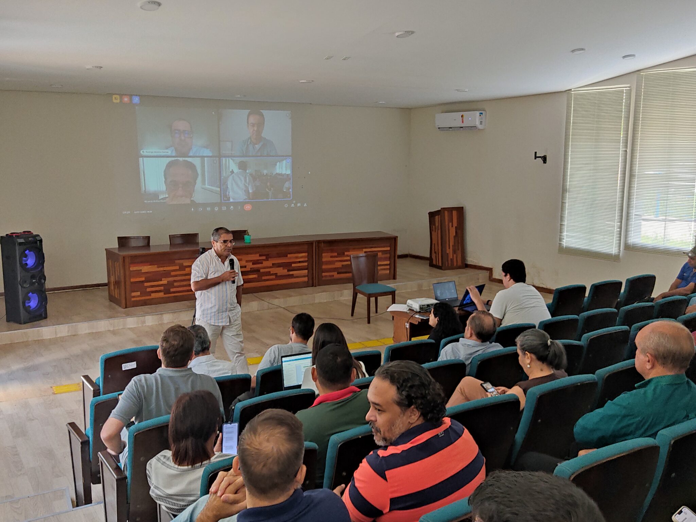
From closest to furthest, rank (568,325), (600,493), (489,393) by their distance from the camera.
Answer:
1. (600,493)
2. (489,393)
3. (568,325)

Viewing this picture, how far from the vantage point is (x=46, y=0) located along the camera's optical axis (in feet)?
12.5

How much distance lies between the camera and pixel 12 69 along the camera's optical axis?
6629mm

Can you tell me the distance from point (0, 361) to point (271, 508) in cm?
609

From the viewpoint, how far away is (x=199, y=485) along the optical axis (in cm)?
220

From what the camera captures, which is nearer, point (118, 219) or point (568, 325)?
point (568, 325)

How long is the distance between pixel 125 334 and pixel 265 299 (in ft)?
7.04

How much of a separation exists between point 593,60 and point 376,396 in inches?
247

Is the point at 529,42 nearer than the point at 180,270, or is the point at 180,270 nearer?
the point at 529,42

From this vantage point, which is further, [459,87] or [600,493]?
[459,87]

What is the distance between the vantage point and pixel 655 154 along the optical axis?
789 cm

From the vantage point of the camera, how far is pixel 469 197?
11.1 metres

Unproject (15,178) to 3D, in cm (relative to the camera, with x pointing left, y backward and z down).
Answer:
(495, -880, -122)

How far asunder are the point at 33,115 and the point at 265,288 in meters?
4.31

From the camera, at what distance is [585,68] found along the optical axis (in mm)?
7355

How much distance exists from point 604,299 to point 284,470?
16.5ft

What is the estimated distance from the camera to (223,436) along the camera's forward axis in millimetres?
2506

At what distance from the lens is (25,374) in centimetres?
598

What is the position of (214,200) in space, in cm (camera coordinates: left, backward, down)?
(236, -1045, -107)

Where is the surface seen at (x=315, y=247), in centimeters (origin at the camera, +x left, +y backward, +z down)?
(54, -971, -22)

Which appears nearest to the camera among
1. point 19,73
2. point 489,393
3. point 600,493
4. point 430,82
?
point 600,493

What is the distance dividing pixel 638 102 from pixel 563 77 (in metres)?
1.09

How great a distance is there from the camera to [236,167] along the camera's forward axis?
1057cm
